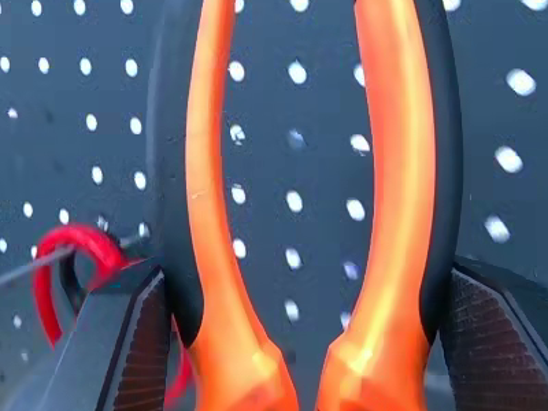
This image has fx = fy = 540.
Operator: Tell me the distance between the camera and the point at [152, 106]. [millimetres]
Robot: around 88 mm
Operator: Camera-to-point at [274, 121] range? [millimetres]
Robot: around 187 mm
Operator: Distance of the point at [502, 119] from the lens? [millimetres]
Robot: around 160 mm
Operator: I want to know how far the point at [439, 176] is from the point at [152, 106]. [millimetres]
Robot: around 47 mm
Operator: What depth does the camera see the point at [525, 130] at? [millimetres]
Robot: around 159 mm
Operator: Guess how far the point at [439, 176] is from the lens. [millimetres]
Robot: around 87 mm
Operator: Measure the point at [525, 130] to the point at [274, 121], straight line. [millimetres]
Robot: around 78 mm
